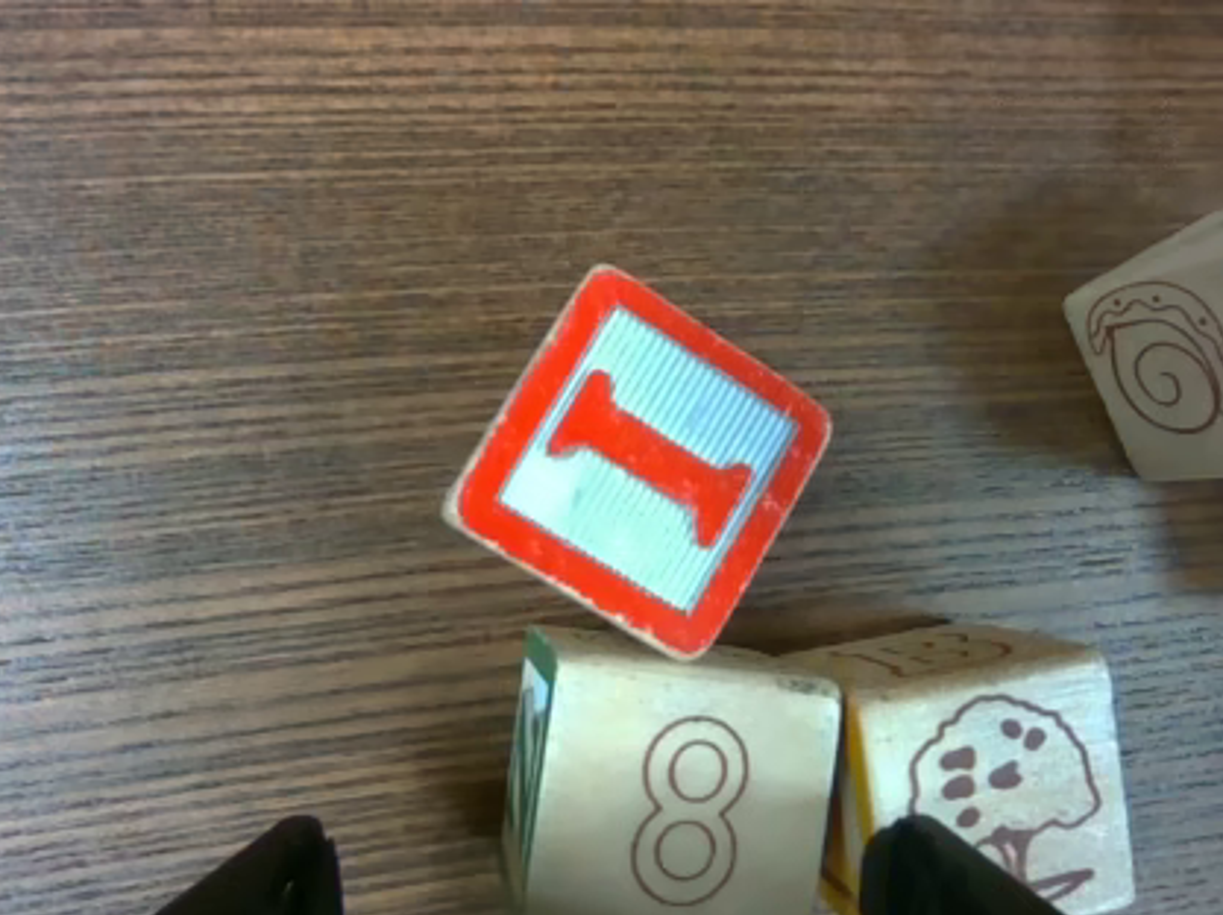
Input: Were the photo printed and hung upside down on a wall, which of the tree drawing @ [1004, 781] or the red-faced cube @ [637, 470] would be seen nearer the floor?
Output: the red-faced cube
Input: If the robot exchanged the positions of the tree drawing and the red-faced cube @ [637, 470], would the red-faced cube @ [637, 470] appear on the right or left of the tree drawing?
Output: right
Input: Relative to the tree drawing, is steering to the left a move away from or toward it?
Output: away from
Input: If you read the image row by row starting at the top edge, which of the tree drawing or the red-faced cube @ [637, 470] comes up first?
Output: the red-faced cube
